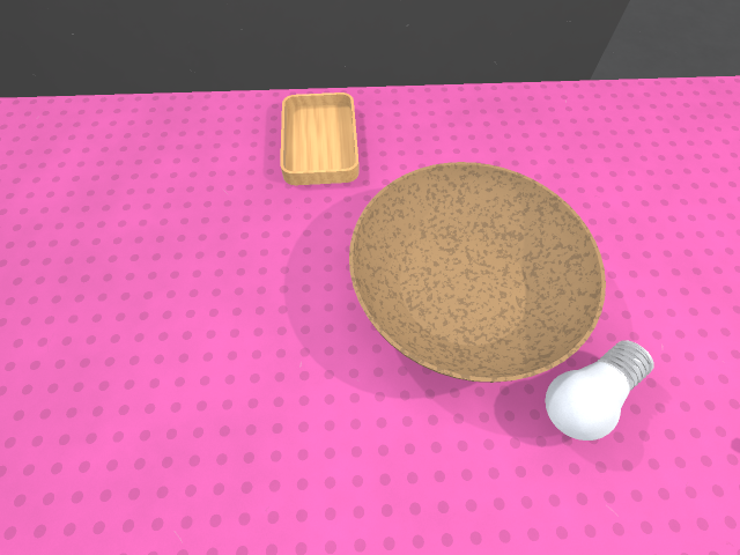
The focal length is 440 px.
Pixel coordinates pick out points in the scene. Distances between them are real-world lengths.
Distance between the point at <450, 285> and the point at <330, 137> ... 7.2 in
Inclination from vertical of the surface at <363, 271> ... 36 deg
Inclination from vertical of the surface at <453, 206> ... 48 deg
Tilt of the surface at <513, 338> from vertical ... 55 deg
